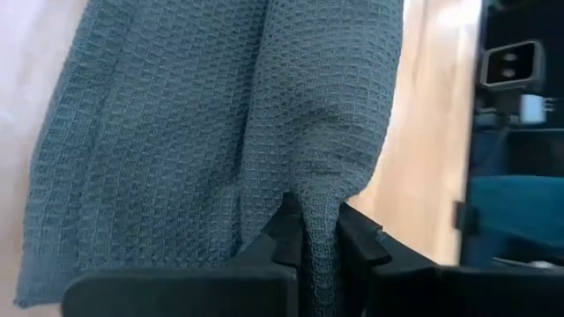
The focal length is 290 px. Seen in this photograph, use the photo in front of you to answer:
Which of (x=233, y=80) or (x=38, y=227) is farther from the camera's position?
(x=233, y=80)

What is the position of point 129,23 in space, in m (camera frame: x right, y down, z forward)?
(-0.059, -0.053, 0.108)

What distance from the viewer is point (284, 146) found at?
11.1 cm

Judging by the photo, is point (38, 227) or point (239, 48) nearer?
point (38, 227)

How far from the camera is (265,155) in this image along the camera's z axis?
112mm

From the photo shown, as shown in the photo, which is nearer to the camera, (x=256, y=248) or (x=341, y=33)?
(x=256, y=248)

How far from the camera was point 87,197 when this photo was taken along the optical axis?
0.324 ft

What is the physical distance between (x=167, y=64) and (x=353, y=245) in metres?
0.10

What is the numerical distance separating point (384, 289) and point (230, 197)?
8.2 cm

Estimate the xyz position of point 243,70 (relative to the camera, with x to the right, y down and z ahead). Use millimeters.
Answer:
(-18, -40, 127)

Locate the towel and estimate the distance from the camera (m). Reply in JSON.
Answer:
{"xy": [322, 246], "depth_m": 0.080}

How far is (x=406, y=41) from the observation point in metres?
0.26

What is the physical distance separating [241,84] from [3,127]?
0.273 ft

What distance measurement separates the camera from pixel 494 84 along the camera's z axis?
30.0 centimetres

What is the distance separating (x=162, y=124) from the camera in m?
0.11

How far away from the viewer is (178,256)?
112 mm

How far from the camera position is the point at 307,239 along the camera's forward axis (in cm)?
8.2
